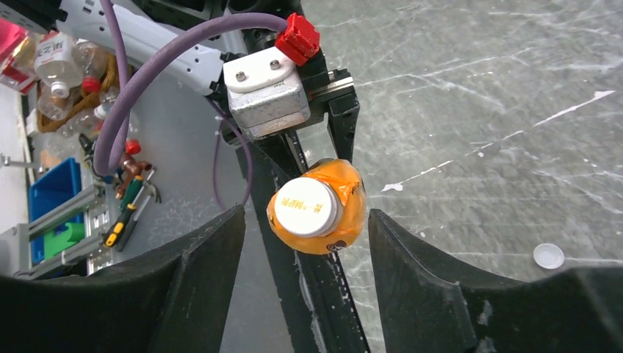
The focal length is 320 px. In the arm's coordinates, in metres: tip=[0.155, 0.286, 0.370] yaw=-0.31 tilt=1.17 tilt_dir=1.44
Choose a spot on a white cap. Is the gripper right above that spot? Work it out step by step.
White cap: pixel (305, 206)
Going straight down, the gripper lands at: (317, 218)
Gap right in the picture ≈ -0.005 m
Gap up in the picture ≈ 0.006 m
Picture right, in the arm's axes = (cos(yaw), sin(yaw)) = (cos(-0.31), sin(-0.31)) = (0.952, -0.305)
Picture up, in the arm's axes = (-sin(yaw), cos(yaw)) = (0.305, 0.952)
Move = gap right × picture right + gap up × picture up = -0.005 × (0.952, -0.305) + 0.006 × (0.305, 0.952) = (-0.003, 0.007) m
New position = tip + move = (0.155, 0.286) + (-0.003, 0.007) = (0.152, 0.293) m
Distance to move = √((-0.003)² + 0.007²) = 0.008 m
Lined up (within 0.02 m)? 0.008 < 0.02, so yes
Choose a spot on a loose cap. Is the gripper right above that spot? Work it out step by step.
Loose cap: pixel (549, 255)
Going straight down, the gripper lands at: (317, 218)
Gap right in the picture ≈ 0.165 m
Gap up in the picture ≈ -0.016 m
Picture right, in the arm's axes = (cos(yaw), sin(yaw)) = (cos(-0.31), sin(-0.31)) = (0.952, -0.305)
Picture up, in the arm's axes = (-sin(yaw), cos(yaw)) = (0.305, 0.952)
Move = gap right × picture right + gap up × picture up = 0.165 × (0.952, -0.305) + (-0.016) × (0.305, 0.952) = (0.152, -0.066) m
New position = tip + move = (0.155, 0.286) + (0.152, -0.066) = (0.307, 0.220) m
Distance to move = √(0.152² + (-0.066)²) = 0.166 m
Lined up (within 0.02 m)? 0.166 ≥ 0.02, so no
